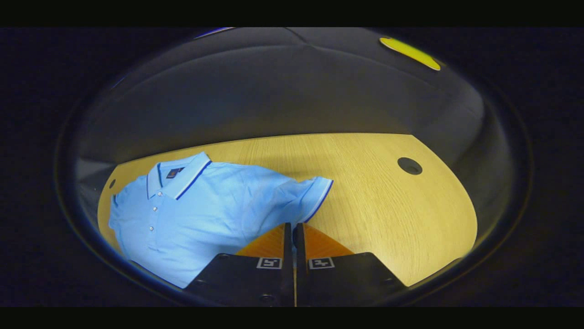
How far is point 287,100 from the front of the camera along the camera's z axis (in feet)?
0.791

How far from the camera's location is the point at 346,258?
0.069 metres

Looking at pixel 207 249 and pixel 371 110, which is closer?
pixel 207 249

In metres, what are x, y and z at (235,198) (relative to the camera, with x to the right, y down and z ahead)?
(-0.081, 0.048, 0.191)

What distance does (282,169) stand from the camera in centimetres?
24.3

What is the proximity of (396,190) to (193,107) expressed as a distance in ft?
1.341

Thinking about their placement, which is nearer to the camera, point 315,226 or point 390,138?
point 315,226

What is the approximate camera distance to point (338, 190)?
0.206 meters

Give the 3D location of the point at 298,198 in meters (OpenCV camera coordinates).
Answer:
(0.008, 0.044, 0.186)

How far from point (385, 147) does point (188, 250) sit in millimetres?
427

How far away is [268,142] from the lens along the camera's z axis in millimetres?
304

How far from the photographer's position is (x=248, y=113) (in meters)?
0.256

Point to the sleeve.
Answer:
[314, 194]

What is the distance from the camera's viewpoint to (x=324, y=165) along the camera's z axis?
24.7 cm

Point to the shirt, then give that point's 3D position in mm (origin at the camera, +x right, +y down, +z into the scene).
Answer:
(205,205), at (-128, 62, 178)

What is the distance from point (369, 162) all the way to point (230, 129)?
29.4cm

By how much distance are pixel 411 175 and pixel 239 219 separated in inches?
12.41

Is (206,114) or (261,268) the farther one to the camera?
(206,114)

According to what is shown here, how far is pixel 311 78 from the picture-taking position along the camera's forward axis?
20.3 cm
